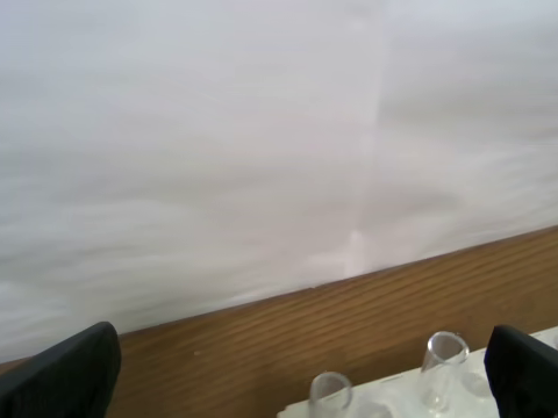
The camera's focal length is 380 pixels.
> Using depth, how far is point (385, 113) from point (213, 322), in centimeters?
About 22.6 centimeters
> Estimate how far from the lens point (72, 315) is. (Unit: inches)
About 12.0 inches
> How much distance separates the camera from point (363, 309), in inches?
About 13.4 inches
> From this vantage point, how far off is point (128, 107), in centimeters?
About 22.6 centimeters
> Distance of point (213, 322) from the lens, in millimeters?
About 334 millimeters
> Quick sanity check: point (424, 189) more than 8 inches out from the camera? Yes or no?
Yes
